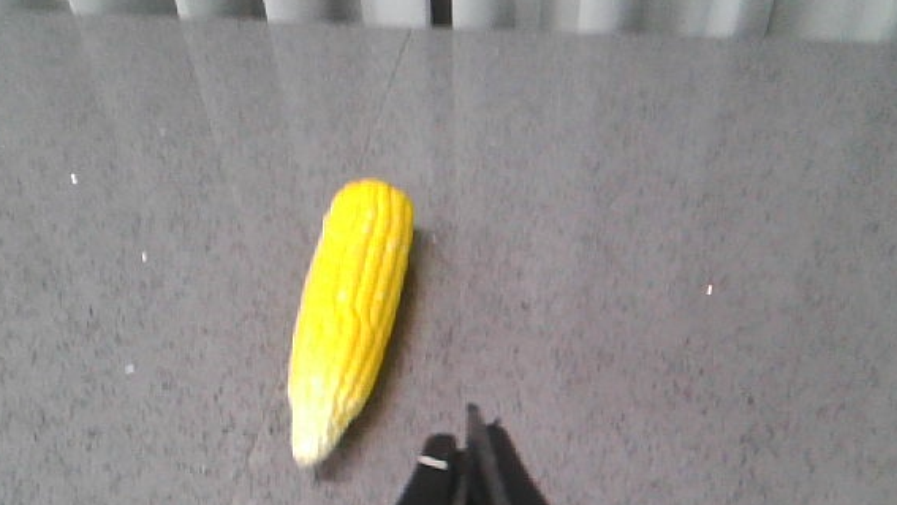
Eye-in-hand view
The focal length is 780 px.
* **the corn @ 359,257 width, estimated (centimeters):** 4
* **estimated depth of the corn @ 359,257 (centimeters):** 40
